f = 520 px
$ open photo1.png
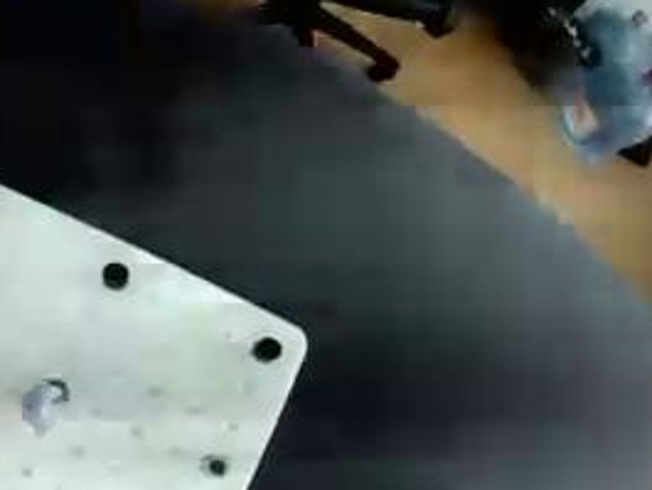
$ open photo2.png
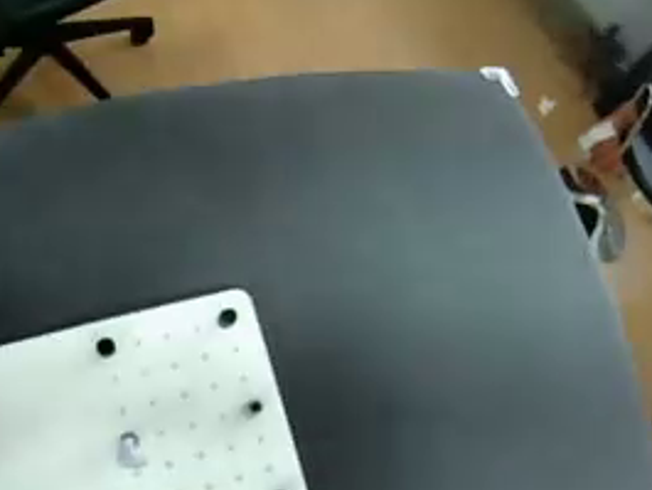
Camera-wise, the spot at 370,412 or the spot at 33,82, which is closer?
the spot at 370,412

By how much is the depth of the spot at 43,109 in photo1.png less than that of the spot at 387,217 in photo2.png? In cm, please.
17 centimetres

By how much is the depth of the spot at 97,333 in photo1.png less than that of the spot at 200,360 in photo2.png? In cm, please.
10 centimetres

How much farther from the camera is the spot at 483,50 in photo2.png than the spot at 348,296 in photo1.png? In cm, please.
159 centimetres

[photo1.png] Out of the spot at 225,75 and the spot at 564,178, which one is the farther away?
the spot at 564,178

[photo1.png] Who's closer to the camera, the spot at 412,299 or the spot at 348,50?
the spot at 412,299

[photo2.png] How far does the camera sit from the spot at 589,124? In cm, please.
roughly 194 centimetres

